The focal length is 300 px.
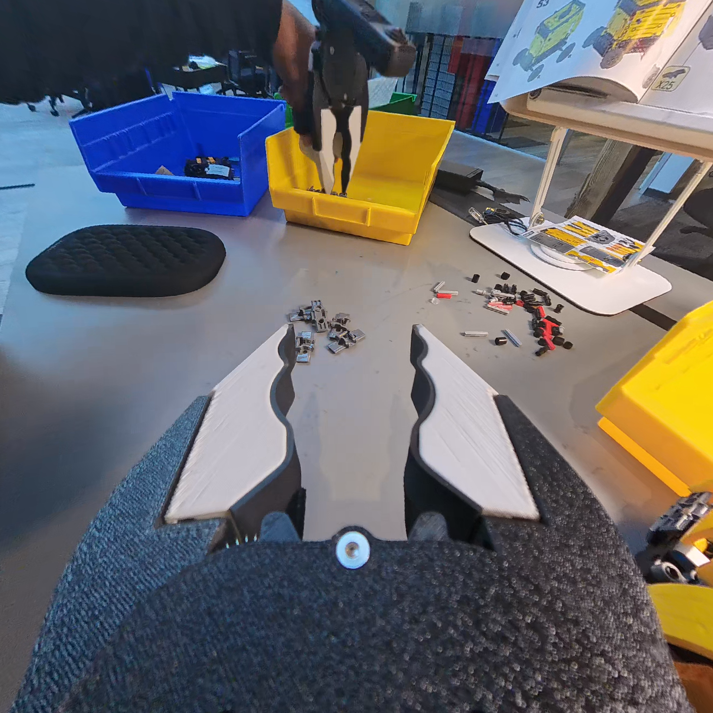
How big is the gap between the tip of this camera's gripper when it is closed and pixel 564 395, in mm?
208

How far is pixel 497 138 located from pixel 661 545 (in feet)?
16.797

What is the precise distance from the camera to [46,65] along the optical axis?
0.827 feet

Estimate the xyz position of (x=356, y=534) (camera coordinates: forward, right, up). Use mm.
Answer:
(62, 0, -37)

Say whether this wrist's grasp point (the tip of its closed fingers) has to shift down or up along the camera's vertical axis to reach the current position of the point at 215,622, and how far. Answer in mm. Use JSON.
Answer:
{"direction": "down", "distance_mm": 53}

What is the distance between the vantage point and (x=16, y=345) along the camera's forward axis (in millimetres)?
255

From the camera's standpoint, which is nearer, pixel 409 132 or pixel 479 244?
pixel 479 244

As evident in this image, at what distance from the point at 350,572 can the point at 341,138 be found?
0.483 metres

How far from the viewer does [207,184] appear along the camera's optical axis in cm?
39.8

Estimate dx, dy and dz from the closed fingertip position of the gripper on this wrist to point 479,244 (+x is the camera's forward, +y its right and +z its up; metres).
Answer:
(0.280, 0.179, 0.148)

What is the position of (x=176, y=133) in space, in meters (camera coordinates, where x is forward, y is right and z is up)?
(0.555, -0.334, 0.413)

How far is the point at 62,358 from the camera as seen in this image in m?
0.249

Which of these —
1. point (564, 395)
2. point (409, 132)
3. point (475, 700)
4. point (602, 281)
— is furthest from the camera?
point (409, 132)

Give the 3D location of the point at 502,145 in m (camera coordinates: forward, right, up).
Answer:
(3.830, 1.876, 2.699)

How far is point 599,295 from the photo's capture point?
0.352 metres

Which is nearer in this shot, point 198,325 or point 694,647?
point 694,647

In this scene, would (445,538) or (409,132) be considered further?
(409,132)

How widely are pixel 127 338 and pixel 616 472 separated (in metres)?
0.405

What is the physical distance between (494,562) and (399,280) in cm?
33.4

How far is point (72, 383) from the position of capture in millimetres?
233

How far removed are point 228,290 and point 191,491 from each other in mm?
298

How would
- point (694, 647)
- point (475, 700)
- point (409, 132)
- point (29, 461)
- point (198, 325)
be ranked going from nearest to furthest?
1. point (475, 700)
2. point (694, 647)
3. point (29, 461)
4. point (198, 325)
5. point (409, 132)

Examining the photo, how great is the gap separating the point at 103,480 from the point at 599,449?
338 mm

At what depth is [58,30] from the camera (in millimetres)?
241

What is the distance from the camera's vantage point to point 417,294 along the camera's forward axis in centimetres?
34.1

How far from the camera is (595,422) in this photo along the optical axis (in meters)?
0.237

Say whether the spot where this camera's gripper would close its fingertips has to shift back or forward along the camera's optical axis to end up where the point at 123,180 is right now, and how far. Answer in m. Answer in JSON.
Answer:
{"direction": "forward", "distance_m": 0.247}
